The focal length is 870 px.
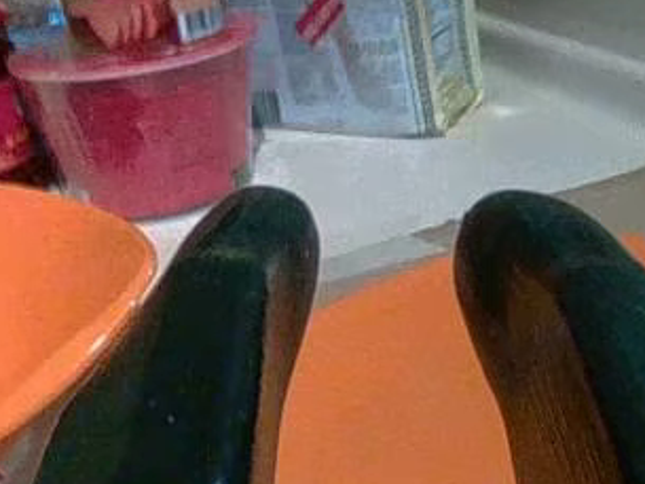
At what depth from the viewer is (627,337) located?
0.069m

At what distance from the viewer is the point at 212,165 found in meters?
0.435

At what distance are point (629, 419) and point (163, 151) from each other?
37.3cm

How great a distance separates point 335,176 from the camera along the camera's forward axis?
464 mm

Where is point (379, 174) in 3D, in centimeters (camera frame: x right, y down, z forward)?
(3.0, -3.7, 46.1)

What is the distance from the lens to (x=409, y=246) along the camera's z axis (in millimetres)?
380

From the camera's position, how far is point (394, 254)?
37.5 cm

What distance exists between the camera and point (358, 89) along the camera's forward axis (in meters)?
0.497

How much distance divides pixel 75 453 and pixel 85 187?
1.279ft

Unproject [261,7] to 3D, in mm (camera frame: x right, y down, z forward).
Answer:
(-36, -139, 496)

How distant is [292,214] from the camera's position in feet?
0.311

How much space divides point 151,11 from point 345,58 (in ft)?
0.432

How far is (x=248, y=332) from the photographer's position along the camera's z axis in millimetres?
70

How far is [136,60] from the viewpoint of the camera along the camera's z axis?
39.6cm

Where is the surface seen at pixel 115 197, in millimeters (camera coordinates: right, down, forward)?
(-104, -23, 432)
